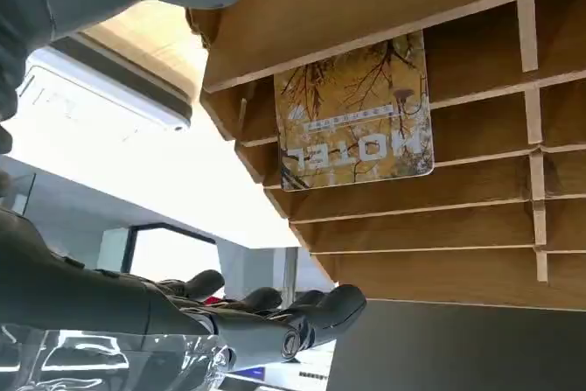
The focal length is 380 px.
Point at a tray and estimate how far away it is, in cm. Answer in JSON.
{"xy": [456, 220], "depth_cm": 16.3}
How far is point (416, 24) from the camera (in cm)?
9.7
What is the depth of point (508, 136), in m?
0.120
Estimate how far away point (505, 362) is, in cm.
22.3
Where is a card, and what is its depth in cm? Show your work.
Position in the image: (353, 115)
Edges: (276, 120), (428, 102)
Span in the image = sqrt((428 - 276)**2 + (120 - 102)**2) = 153 px
Real span ~ 5.2 cm
Depth = focal length * real span / span in the image = 380 * 5.2 / 153 = 12.9 cm
